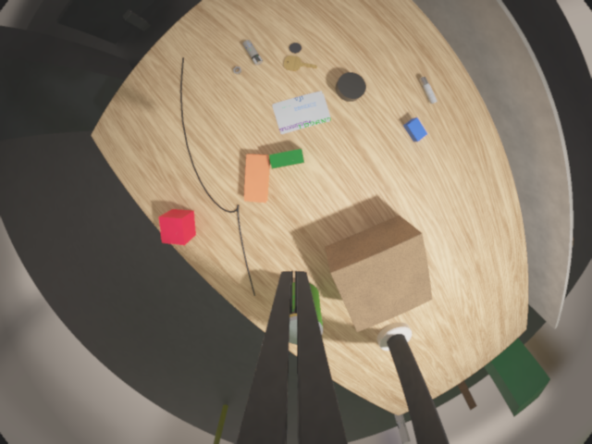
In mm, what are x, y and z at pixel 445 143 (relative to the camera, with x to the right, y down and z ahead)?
(280, -147, 342)

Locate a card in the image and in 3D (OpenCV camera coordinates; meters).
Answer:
[302,112], at (0.010, -0.178, 0.337)

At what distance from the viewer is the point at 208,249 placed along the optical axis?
0.421m

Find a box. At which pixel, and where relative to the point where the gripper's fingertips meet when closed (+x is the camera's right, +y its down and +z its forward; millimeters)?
[380,272], offset (131, 49, 202)

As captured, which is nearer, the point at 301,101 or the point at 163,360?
the point at 301,101

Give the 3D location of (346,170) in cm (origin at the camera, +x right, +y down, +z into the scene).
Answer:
(8.5, -8.6, 36.7)

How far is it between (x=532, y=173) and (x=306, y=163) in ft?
2.002

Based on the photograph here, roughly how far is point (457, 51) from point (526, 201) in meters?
0.475

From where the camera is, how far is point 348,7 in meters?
0.266

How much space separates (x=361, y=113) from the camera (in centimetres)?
33.5

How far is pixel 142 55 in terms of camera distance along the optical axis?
101.2 cm

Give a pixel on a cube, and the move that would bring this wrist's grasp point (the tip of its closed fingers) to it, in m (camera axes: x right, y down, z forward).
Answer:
(178, 227), offset (-0.202, -0.020, 0.232)

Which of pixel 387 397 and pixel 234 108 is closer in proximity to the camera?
pixel 234 108

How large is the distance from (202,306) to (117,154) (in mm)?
1565

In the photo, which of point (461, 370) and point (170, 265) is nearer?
point (461, 370)

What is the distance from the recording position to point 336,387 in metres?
1.985

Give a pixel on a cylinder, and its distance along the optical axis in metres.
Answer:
[351, 87], 0.299 metres

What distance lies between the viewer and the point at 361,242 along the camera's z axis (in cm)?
36.4

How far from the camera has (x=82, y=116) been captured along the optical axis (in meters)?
0.787

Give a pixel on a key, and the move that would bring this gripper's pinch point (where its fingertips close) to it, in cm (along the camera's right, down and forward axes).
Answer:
[296,64], offset (0.2, -28.6, 18.6)

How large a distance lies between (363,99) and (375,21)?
6.52 inches

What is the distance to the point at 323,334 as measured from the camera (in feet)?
1.601

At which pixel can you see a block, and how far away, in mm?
(287, 158), 335 mm
